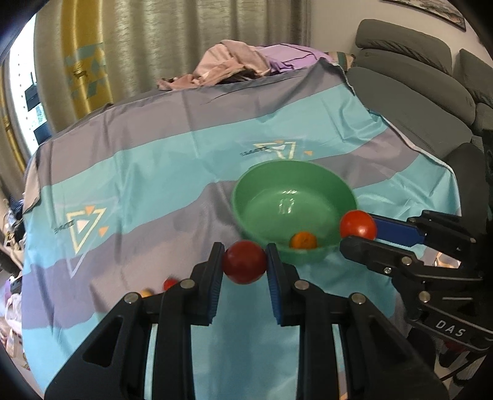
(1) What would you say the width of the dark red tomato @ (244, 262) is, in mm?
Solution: 27 mm
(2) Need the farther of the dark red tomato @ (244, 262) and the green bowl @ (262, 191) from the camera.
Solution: the green bowl
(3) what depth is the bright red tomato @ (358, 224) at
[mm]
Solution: 110 mm
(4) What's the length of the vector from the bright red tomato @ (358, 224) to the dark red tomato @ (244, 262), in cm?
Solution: 7.8 cm
